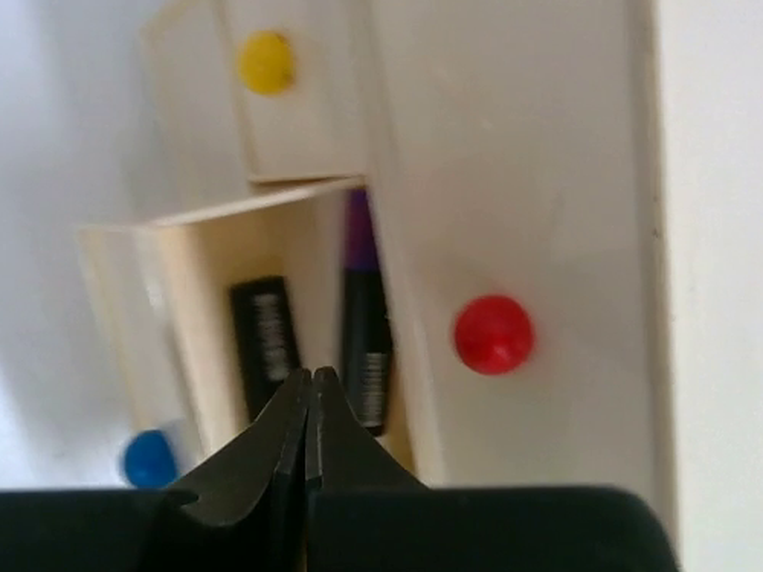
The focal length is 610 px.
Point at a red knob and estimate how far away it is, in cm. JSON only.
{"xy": [493, 328], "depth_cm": 13.7}
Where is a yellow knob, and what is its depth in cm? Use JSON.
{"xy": [266, 63], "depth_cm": 18.3}
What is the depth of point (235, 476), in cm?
8.2
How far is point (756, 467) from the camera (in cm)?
13.9
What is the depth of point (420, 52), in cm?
13.8
